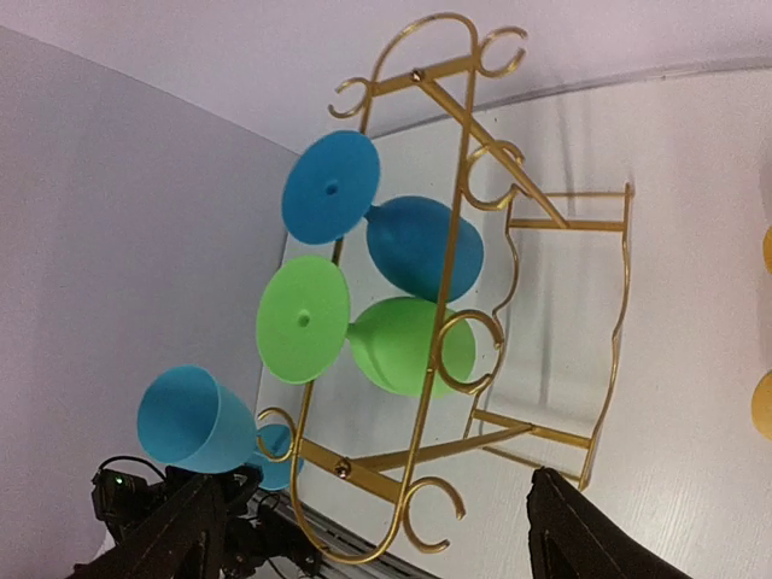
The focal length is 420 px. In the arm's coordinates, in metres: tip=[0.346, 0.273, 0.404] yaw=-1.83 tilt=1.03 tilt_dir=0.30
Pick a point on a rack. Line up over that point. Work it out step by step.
Rack: at (363, 471)
Spot straight below the gripper: (622, 429)
Gap right in the image ≈ -0.077 m
Gap up in the image ≈ -0.001 m
Image right, in the arm's axes = (cos(yaw), sin(yaw)) = (cos(-1.83), sin(-1.83)) = (-0.256, -0.967)
Image up, in the arm's axes = (-sin(yaw), cos(yaw)) = (0.967, -0.256)
Move = gap right · image right + gap up · image up = -0.077 · (-0.256, -0.967) + (-0.001) · (0.967, -0.256) = (0.019, 0.075) m
New position = tip + move = (0.346, 0.273) + (0.019, 0.075) = (0.365, 0.348) m
Length of the move = √(0.019² + 0.075²) = 0.077 m
Already lined up (within 0.02 m)? 0.077 ≥ 0.02, so no
